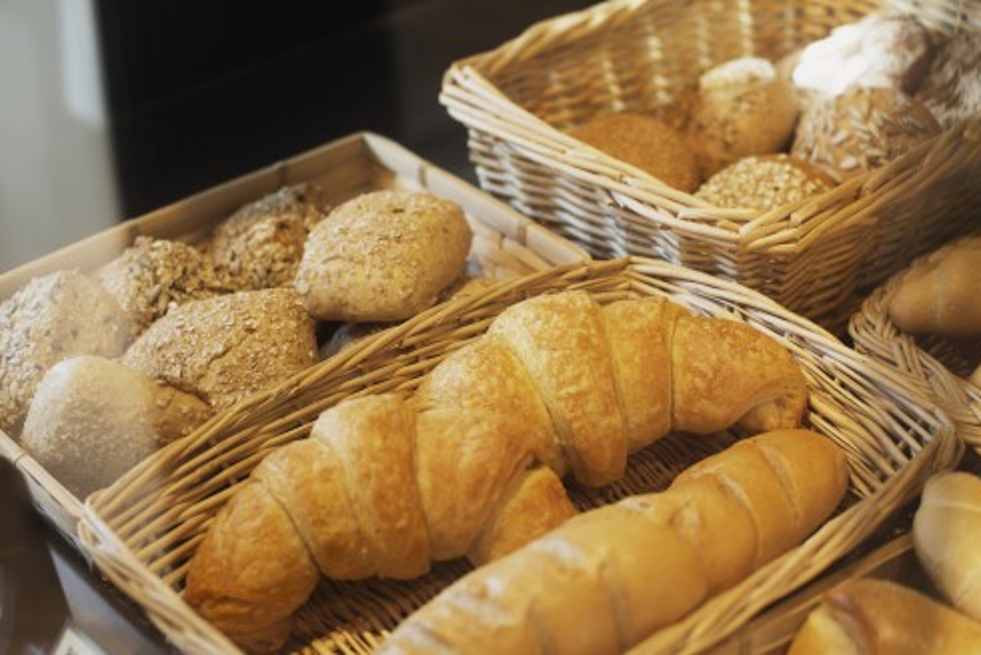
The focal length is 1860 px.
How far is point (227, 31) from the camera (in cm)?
116.2
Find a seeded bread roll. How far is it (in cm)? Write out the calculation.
Position in the image: (227, 345)
Endpoints: (125, 361), (313, 329)
Size in pixels = sqrt((313 - 125)**2 + (361 - 329)**2) = 191 px
Physical size ~ 9.2 cm
Distance = focal length * physical size / size in pixels = 1860 * 9.2 / 191 = 89.6 cm
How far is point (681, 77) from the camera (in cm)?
116.5
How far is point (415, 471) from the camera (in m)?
0.801
